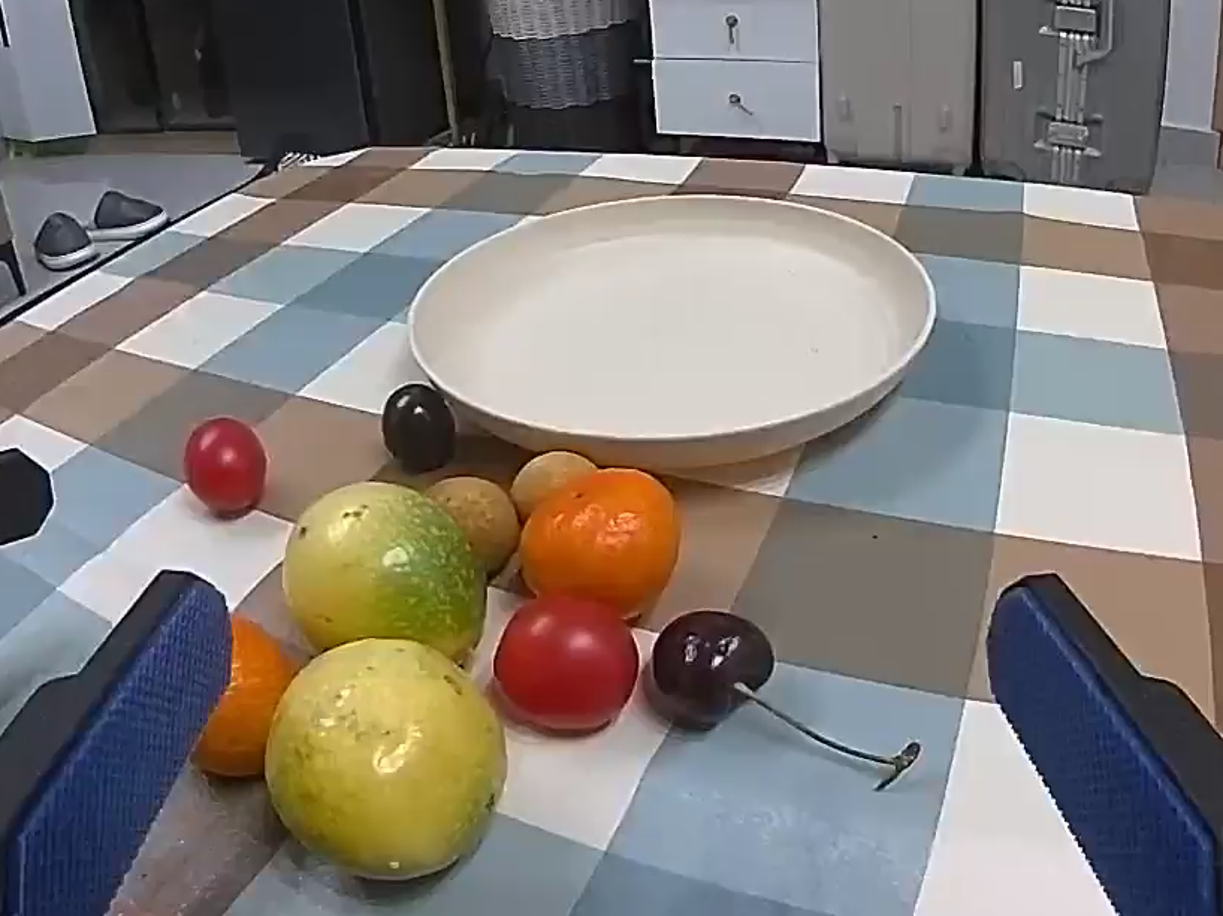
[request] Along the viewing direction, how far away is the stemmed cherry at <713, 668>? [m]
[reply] 0.216m.
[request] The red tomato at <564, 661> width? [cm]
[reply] 3.5cm.
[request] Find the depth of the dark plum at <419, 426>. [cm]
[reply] 32.6cm.
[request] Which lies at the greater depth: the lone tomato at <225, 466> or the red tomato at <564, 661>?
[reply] The lone tomato.
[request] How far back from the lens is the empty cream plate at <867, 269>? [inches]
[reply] 16.3in.
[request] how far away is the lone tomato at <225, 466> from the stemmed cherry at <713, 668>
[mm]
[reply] 191mm.
